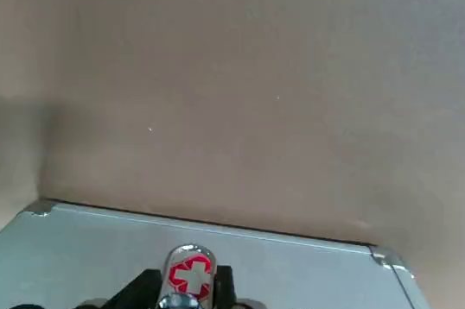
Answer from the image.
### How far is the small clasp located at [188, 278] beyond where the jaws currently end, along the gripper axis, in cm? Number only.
0.9

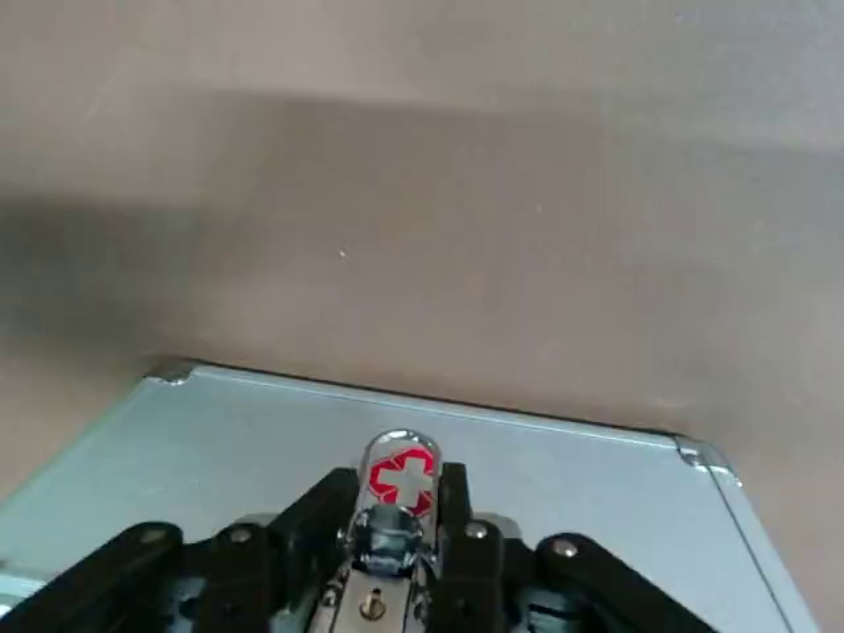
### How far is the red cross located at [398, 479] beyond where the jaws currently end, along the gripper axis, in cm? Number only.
1.4

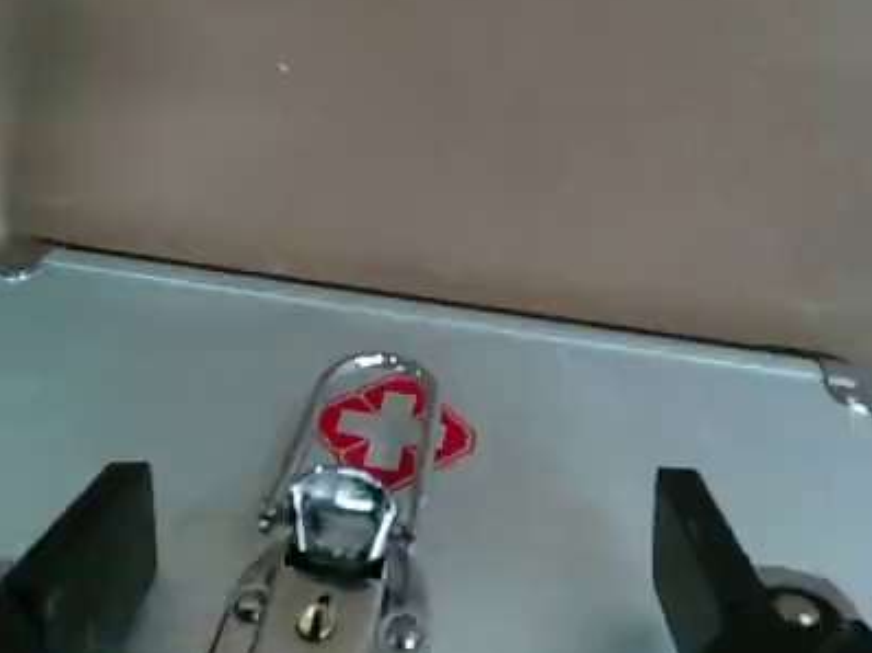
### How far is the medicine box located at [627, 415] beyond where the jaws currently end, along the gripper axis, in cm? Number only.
3.7

